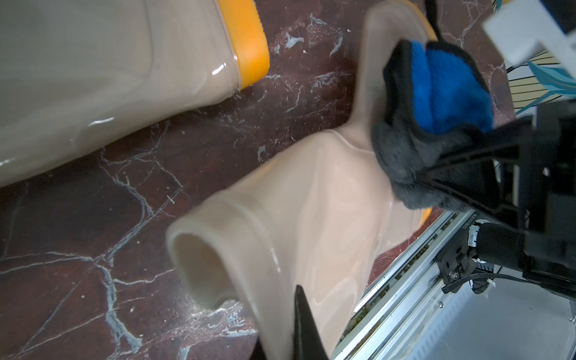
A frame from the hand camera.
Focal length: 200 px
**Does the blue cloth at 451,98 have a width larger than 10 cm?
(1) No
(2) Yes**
1

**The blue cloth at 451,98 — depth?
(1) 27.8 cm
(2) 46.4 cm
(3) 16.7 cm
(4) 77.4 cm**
3

